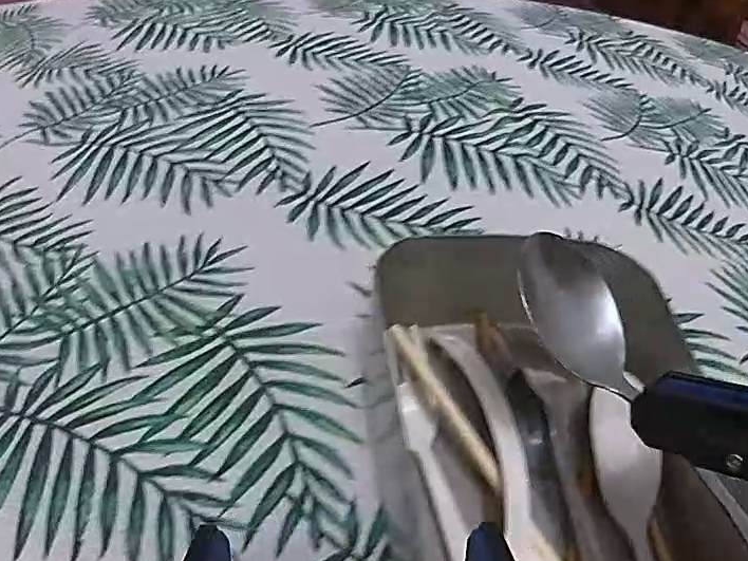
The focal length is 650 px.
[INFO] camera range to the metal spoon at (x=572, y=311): 7.2 inches.
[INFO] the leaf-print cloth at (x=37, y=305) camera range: 11.3 inches.
